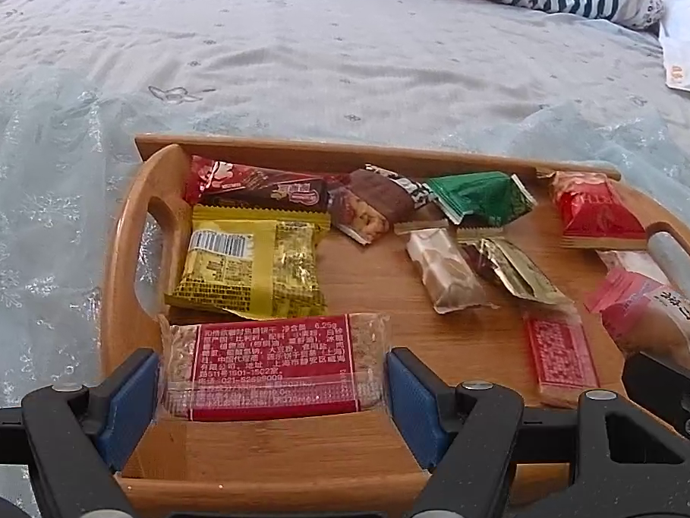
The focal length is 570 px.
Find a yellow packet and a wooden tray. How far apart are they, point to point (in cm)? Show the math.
Yellow packet: at (251, 263), depth ≈ 27.6 cm
Wooden tray: at (348, 462), depth ≈ 20.5 cm
Gap in the image plane ≈ 8.3 cm
Depth gap = 27.6 - 20.5 = 7.1 cm
Total distance = √(gap in the image plane² + depth gap²) = √(8.3² + 7.1²) = 10.9 cm
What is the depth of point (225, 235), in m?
0.292
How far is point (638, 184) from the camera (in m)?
0.424
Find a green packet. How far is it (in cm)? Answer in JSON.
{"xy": [496, 198], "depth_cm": 34.2}
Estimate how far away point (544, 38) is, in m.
0.914
